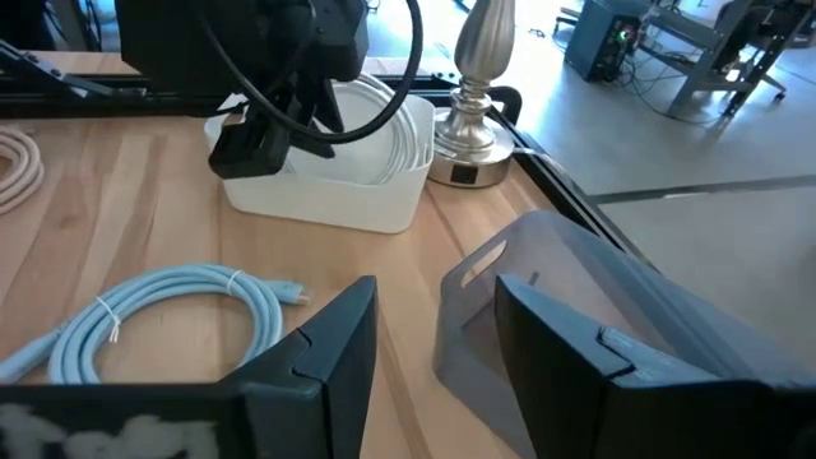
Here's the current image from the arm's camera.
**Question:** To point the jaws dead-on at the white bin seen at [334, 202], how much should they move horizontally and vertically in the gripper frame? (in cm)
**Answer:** left 7.4 cm, down 5.3 cm

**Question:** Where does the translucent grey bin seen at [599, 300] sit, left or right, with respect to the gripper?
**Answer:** right

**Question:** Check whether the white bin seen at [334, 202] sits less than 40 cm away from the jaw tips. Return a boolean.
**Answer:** true

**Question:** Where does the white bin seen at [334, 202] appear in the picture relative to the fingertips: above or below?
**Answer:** above

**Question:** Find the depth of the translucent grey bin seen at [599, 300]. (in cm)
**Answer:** 32.1 cm

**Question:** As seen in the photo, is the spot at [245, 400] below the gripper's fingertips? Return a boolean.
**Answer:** true

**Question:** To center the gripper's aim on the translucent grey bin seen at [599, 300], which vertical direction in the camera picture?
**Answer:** down

